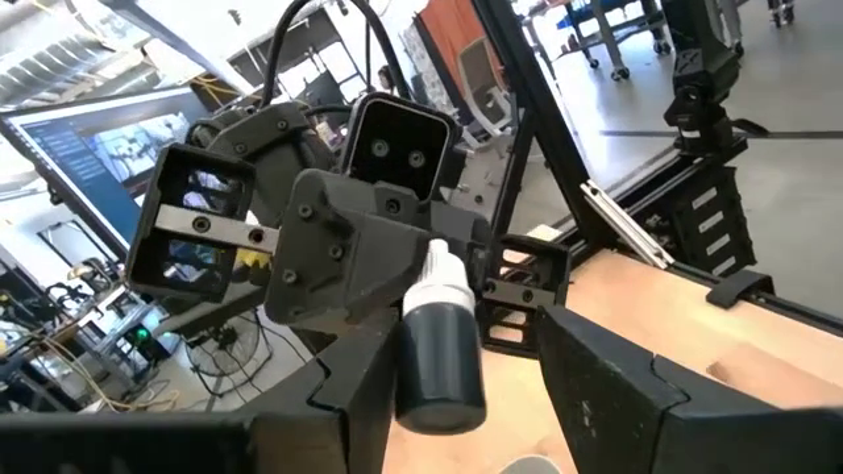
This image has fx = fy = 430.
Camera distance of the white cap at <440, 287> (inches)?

The depth is 3.8 in.

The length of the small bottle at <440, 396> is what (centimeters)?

It measures roughly 4.6 cm.

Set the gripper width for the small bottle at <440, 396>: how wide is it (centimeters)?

roughly 1.7 cm

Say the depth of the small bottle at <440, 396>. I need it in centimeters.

8.2 cm from the camera.

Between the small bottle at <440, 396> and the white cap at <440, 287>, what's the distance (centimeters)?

~2.5 cm

